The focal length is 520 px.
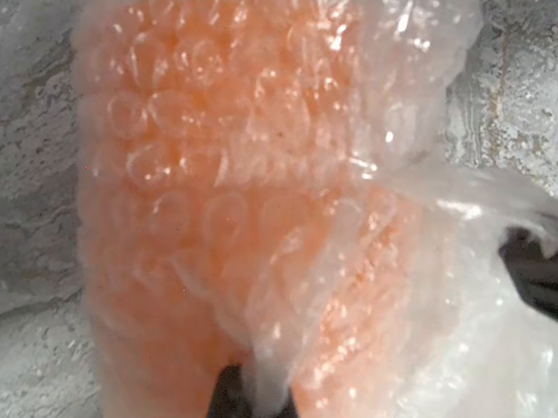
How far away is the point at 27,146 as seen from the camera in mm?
169

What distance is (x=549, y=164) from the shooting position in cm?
19.3

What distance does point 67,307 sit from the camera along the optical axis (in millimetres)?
174

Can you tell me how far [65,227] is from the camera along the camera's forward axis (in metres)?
0.173

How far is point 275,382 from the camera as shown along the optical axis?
0.310 ft

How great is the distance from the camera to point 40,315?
17.3 cm
